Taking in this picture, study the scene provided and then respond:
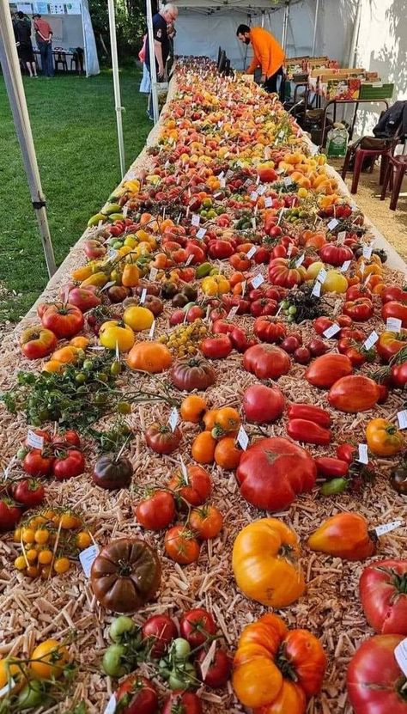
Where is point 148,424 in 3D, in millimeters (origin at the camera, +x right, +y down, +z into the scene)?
(-252, 313, 2469)

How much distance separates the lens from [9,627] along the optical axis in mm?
1624

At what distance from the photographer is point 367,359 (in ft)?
9.43

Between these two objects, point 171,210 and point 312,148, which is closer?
point 171,210

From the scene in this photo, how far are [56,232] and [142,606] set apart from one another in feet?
19.9

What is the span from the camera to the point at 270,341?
3092mm

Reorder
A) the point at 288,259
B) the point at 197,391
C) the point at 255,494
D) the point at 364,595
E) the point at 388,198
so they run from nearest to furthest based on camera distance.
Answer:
the point at 364,595 → the point at 255,494 → the point at 197,391 → the point at 288,259 → the point at 388,198

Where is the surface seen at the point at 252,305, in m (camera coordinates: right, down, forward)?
(0.31, -0.33, 3.45)

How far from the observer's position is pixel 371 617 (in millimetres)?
1604

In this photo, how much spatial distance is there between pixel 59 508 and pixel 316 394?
135cm

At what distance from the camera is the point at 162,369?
288cm

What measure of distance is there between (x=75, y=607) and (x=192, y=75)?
13630 mm

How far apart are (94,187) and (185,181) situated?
3498mm

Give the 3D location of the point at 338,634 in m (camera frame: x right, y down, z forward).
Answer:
(0.41, 0.84, 1.61)

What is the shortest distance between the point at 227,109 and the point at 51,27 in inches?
665

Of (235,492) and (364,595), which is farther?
(235,492)

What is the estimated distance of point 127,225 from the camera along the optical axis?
4656 mm

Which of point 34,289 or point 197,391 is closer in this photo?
point 197,391

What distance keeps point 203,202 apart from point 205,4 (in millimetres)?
15700

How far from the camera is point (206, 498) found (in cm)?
207

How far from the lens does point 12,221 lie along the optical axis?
729cm

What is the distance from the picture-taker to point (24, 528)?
6.08 feet

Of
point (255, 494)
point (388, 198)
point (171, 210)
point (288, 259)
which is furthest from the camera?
point (388, 198)
